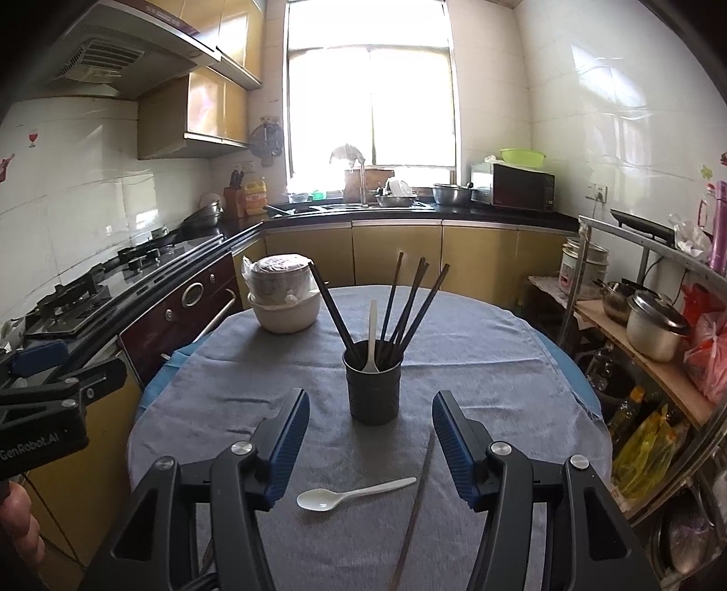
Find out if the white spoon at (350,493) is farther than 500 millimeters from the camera no
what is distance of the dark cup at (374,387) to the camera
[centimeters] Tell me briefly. Relative to the camera, the dark cup at (374,387) sits at a depth of 35.3 centimeters.
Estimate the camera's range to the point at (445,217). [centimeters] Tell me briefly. The depth of the point at (445,217) is 122.5 centimeters.
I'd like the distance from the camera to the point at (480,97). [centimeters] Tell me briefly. The estimated depth of the point at (480,97) from the camera is 134.0 centimeters.
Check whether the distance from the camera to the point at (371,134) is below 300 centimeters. yes
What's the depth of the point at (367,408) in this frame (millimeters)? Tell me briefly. The depth of the point at (367,408) is 374 millimeters.
